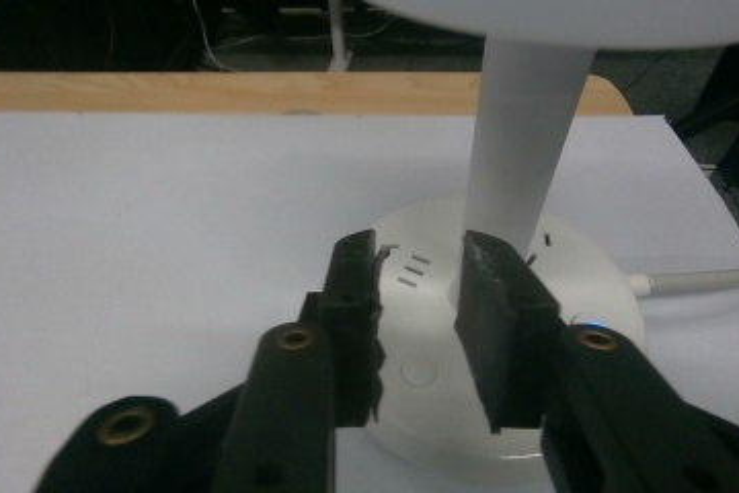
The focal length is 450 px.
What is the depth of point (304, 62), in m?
1.63
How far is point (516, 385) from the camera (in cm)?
7.7
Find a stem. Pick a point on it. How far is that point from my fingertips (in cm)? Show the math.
Where the fingertips would meet: pixel (410, 272), depth ≈ 11.2 cm
Stem: pixel (522, 132), depth ≈ 10.6 cm
Forward = object depth − fingertip depth = 10.6 − 11.2 = -0.6 cm
Right of the fingertips ≈ 2.6 cm
Down from the fingertips ≈ -3.3 cm
Distance = √(forward² + right² + down²) = √((-0.6)² + 2.6² + (-3.3)²) = 4.2 cm
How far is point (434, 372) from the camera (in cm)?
15.0
